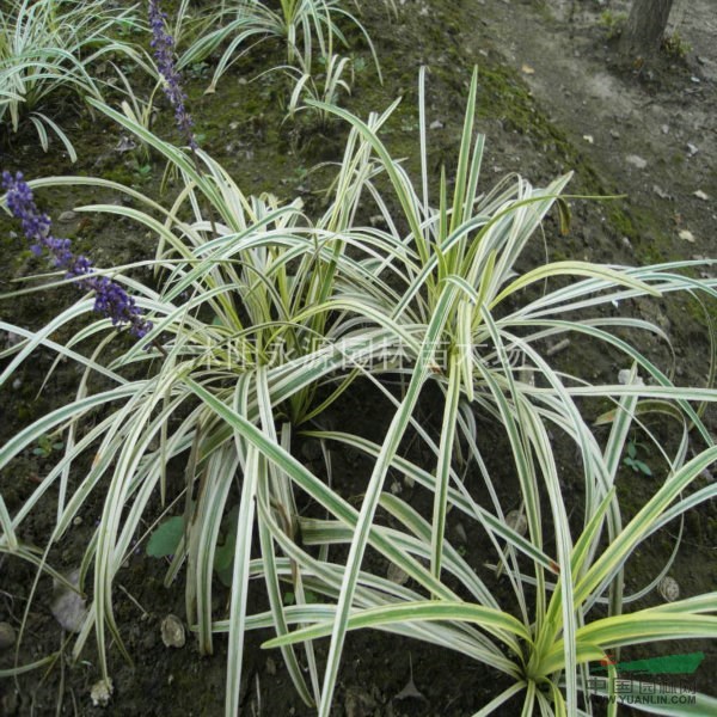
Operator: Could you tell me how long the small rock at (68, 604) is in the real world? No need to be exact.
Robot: Maybe 5 cm.
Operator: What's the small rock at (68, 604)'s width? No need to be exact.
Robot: Around 3 cm, I'd say.
